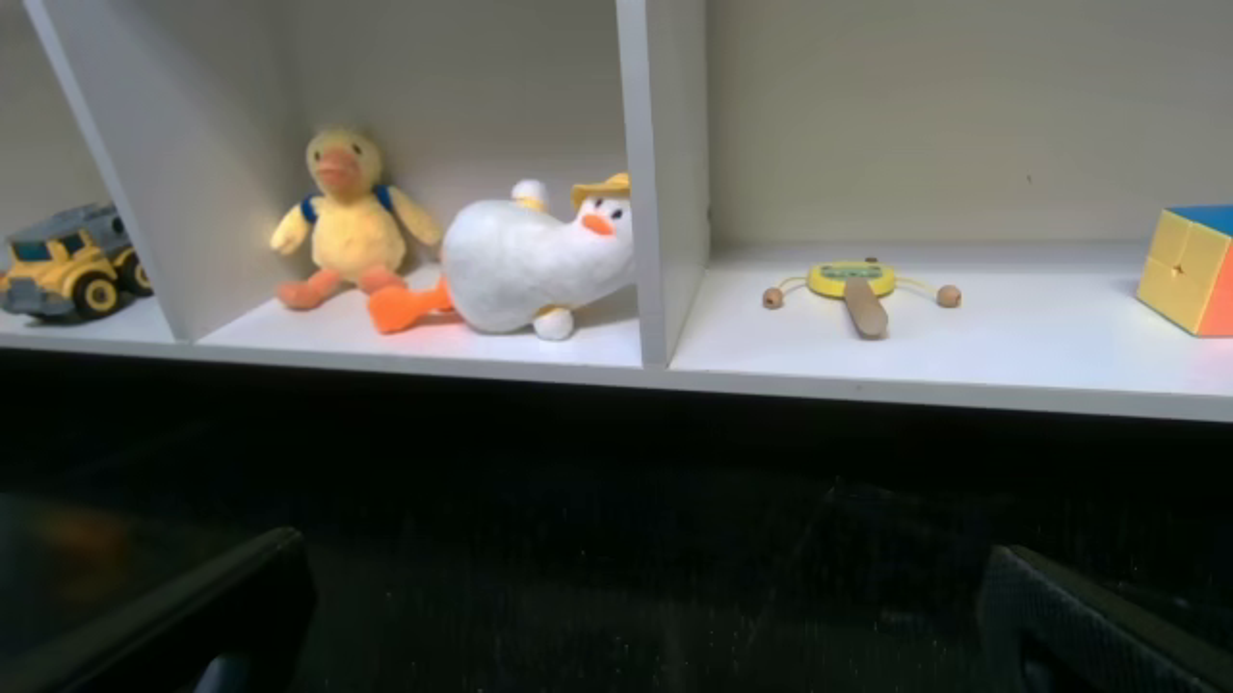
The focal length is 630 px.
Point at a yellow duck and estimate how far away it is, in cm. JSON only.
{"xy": [349, 216], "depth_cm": 45.0}
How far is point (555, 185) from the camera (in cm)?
47.3
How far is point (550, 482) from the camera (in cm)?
38.8
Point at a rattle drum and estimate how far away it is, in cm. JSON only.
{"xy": [858, 289], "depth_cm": 36.2}
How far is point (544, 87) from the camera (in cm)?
44.4
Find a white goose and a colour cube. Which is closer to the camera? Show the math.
White goose: pixel (530, 260), depth: about 34.3 cm
Colour cube: pixel (1193, 272), depth: about 30.5 cm
Comparison: 30.5 < 34.3
Answer: colour cube
